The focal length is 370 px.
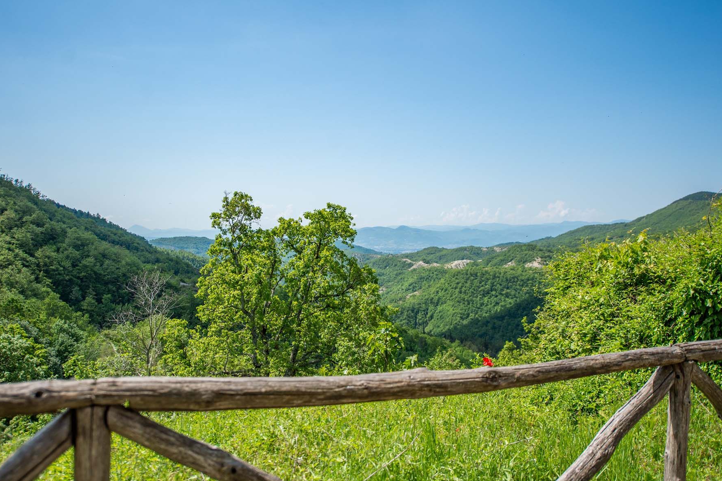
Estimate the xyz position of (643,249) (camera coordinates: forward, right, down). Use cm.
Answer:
(849, 653, 20)

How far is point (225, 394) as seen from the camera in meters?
1.66

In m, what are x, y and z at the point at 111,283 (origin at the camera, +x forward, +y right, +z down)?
(67.10, -43.87, 7.62)

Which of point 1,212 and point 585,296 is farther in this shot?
point 1,212

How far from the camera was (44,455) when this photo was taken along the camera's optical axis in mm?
1455

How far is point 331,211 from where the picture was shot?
17.5 metres

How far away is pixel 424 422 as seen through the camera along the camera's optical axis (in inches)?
153

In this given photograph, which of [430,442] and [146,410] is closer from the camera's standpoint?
[146,410]

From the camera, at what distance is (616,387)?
19.2 ft

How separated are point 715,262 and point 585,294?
3812 mm

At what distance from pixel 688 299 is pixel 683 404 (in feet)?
13.6

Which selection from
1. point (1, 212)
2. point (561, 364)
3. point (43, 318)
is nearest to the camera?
point (561, 364)

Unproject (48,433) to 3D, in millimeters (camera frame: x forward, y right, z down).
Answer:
(1459, -1179, 728)

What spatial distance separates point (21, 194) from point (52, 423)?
107110mm

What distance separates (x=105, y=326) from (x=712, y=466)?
67.6 meters

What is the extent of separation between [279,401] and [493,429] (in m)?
3.17

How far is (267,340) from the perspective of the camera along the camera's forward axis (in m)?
16.5

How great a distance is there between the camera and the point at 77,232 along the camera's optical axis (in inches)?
2928

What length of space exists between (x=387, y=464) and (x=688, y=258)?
6854 mm

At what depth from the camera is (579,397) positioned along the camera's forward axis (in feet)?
21.8

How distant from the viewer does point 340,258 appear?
17.5 m

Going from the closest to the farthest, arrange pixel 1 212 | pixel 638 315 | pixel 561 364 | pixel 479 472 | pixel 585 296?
pixel 561 364, pixel 479 472, pixel 638 315, pixel 585 296, pixel 1 212

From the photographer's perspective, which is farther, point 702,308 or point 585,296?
point 585,296
